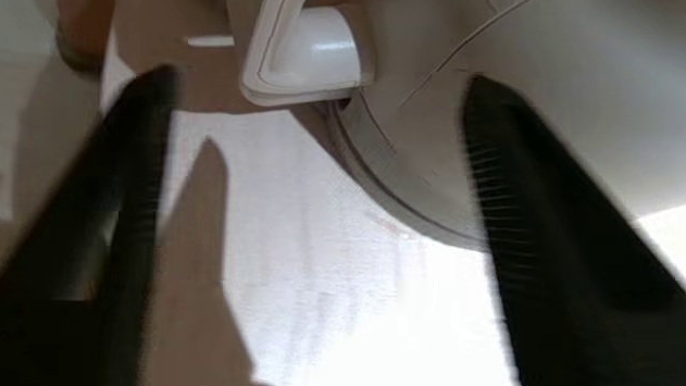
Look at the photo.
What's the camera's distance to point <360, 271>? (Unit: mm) 300 mm
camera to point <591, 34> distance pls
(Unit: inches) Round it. 7 in
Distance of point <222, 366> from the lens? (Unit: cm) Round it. 28 cm
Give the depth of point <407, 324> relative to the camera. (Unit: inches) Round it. 12 in
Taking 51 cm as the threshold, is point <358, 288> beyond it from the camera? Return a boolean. false
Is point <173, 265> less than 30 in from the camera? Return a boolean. true
